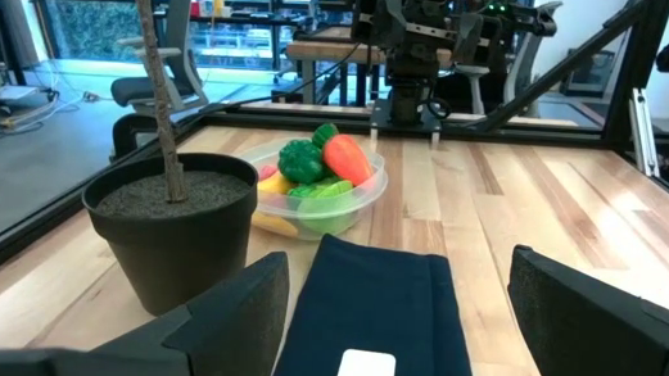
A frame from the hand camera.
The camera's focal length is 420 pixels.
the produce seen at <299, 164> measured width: 1.9 inches
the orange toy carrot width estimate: 1.5 inches
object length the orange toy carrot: 2.4 inches
